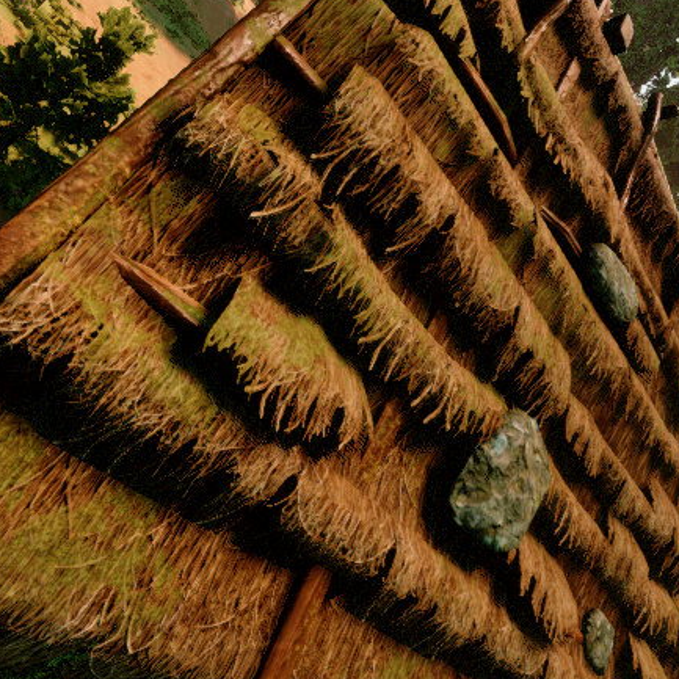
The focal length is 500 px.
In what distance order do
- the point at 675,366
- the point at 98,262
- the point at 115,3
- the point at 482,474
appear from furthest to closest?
the point at 115,3, the point at 675,366, the point at 482,474, the point at 98,262

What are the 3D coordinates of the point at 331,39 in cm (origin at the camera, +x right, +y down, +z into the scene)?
(-5, -181, 287)

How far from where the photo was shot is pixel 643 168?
513 centimetres

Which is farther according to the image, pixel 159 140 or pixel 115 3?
pixel 115 3

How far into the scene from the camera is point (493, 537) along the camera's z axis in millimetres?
3447

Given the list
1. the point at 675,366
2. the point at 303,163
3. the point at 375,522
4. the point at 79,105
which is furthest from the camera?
the point at 79,105

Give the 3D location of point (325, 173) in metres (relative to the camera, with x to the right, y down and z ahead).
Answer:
(-0.08, -0.95, 2.77)

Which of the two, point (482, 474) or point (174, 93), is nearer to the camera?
point (174, 93)

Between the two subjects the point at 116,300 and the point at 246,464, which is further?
the point at 246,464

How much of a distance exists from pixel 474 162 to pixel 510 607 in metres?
3.29

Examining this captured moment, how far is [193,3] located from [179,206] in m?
25.9

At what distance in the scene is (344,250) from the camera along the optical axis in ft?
8.85

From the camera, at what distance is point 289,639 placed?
264cm

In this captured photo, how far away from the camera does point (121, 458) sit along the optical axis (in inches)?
86.6

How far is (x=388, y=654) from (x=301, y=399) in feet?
6.02

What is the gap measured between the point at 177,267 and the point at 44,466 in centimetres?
96

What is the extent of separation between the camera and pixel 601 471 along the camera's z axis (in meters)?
4.71

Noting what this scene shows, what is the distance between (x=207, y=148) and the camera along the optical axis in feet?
7.49

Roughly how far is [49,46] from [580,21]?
6736 mm

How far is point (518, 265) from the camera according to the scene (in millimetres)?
3877

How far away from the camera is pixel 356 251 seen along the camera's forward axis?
283 cm

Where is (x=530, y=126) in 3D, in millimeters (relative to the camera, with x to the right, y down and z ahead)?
(1649, -1840, 4068)

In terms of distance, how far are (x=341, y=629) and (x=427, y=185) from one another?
8.72 feet
